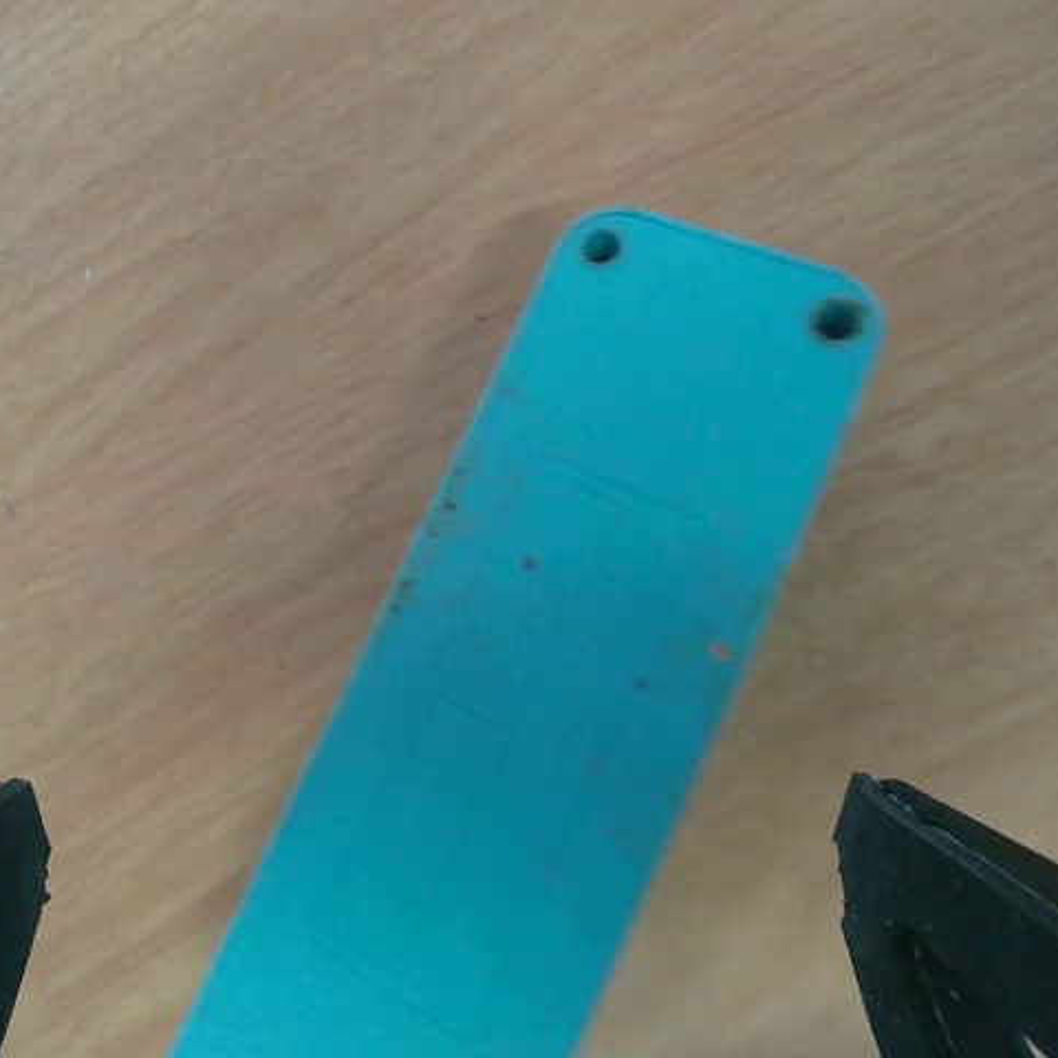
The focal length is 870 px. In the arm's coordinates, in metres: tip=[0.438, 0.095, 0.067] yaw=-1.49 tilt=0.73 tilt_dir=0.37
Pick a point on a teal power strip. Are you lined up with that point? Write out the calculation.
Teal power strip: pixel (571, 662)
Going straight down, the gripper lands at: (480, 812)
Gap right in the image: about 0.014 m
Gap up in the image: about 0.020 m
Image right, in the arm's axes = (cos(yaw), sin(yaw)) = (cos(-1.49), sin(-1.49)) = (0.081, -0.997)
Image up, in the arm's axes = (-sin(yaw), cos(yaw)) = (0.997, 0.081)
Move = gap right * image right + gap up * image up = 0.014 * (0.081, -0.997) + 0.020 * (0.997, 0.081) = (0.021, -0.012) m
New position = tip + move = (0.438, 0.095) + (0.021, -0.012) = (0.459, 0.083) m
Distance to move = sqrt(0.021^2 + (-0.012)^2) = 0.024 m
Lined up (within 0.02 m)? 0.024 >= 0.02, so no
